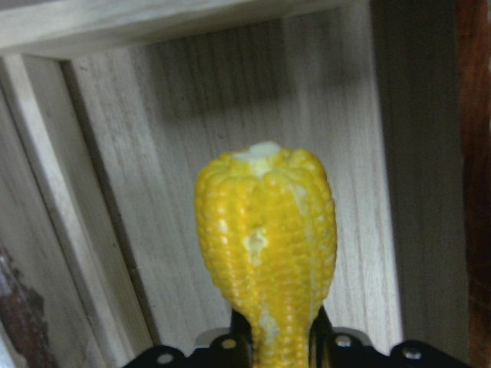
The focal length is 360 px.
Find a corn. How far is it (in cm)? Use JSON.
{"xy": [265, 205], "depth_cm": 10.9}
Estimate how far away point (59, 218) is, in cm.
12.6
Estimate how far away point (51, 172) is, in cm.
12.2
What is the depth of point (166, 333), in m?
0.19
